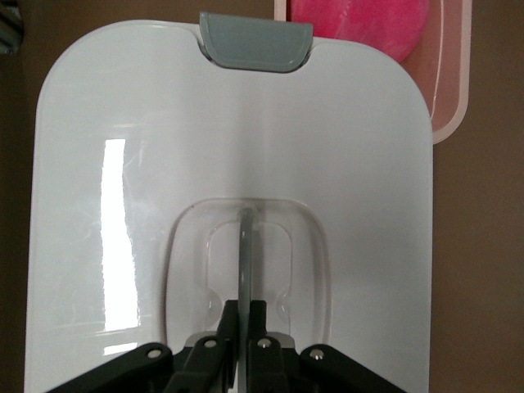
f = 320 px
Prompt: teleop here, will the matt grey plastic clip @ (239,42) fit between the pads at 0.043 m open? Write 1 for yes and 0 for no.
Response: 1

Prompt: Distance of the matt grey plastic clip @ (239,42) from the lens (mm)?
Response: ~176 mm.

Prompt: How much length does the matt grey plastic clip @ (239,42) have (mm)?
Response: ~60 mm.

